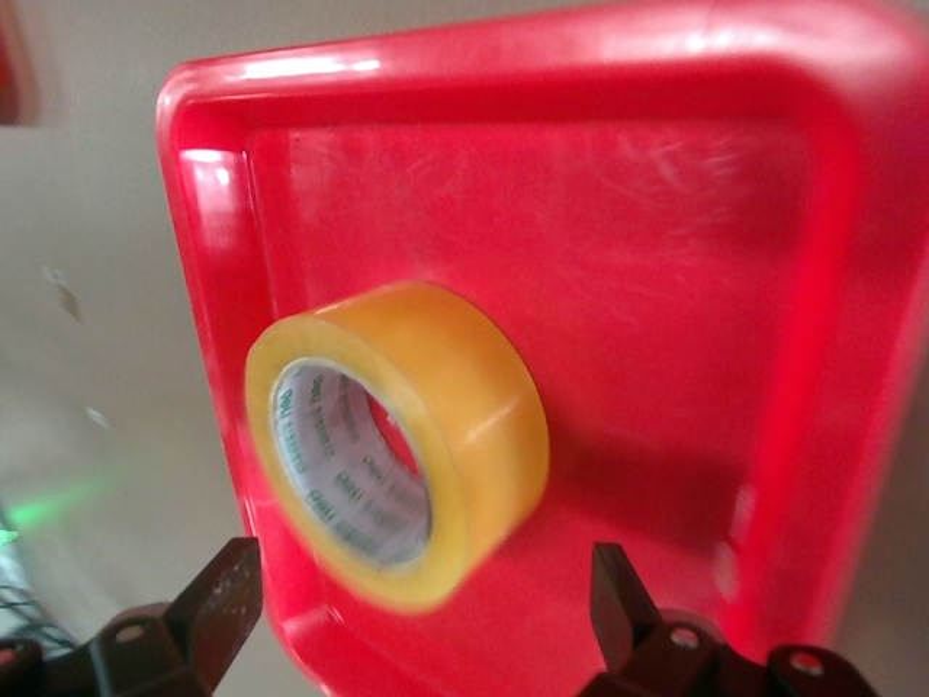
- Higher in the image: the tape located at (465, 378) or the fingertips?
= The tape located at (465, 378)
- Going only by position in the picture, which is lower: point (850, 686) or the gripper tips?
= Point (850, 686)
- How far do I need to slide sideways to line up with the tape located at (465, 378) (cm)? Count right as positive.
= 1.0
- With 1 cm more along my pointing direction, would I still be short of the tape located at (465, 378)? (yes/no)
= Yes
